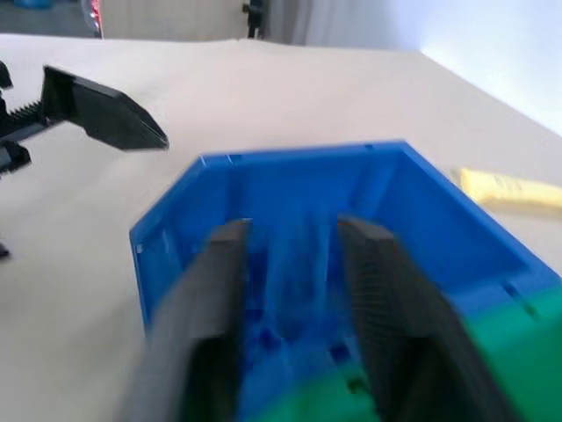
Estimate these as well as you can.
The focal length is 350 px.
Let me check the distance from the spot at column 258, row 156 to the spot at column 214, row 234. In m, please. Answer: 0.110 m
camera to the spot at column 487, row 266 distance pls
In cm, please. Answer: 18.1 cm
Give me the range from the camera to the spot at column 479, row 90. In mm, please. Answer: 633 mm
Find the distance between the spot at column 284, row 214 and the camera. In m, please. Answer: 0.211 m
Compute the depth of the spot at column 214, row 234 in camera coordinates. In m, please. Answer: 0.082 m
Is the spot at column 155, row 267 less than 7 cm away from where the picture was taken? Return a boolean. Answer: false
